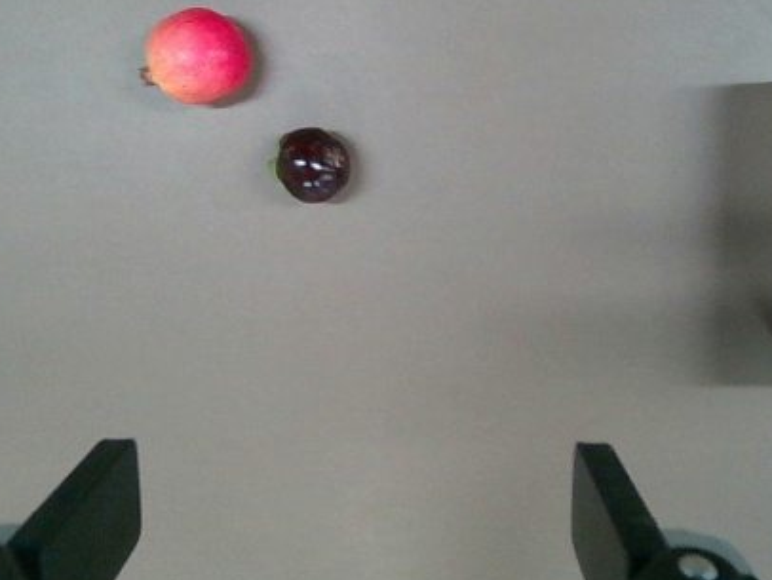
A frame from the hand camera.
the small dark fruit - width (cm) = 6.0
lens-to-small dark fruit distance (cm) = 57.9
